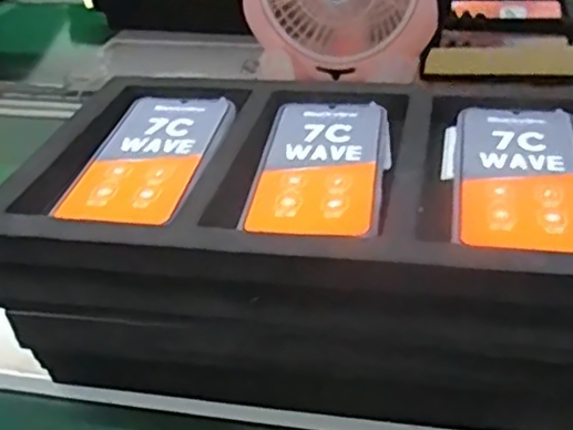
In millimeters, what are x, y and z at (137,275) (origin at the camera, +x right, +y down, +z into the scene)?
(-81, 34, 376)

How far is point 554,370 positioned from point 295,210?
168 millimetres

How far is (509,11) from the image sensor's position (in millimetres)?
1003

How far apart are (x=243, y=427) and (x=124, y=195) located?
0.598 feet

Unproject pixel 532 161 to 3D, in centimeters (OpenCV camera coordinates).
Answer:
(15.2, -3.3, 42.2)

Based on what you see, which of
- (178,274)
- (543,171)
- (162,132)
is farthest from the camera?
(162,132)

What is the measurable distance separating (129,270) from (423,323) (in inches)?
6.41

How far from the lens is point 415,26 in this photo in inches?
31.83

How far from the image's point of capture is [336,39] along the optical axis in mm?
930

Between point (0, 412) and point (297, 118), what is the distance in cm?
30.7

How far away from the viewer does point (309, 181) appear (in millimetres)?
421

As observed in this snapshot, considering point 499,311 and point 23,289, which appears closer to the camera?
point 499,311

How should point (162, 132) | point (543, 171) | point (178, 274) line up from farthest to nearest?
point (162, 132), point (543, 171), point (178, 274)

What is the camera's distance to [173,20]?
1.104 meters

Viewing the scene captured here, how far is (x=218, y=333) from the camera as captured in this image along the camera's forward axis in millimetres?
392

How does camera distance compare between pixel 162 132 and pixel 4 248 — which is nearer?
pixel 4 248

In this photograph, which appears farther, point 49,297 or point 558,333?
point 49,297

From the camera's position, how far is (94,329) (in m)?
0.412

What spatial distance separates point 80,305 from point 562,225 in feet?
0.897

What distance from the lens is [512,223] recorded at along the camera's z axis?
0.368m

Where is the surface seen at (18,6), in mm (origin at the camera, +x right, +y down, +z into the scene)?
(-517, -398, 1394)

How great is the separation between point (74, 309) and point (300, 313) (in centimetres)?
13.7

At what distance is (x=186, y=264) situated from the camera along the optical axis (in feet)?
1.199
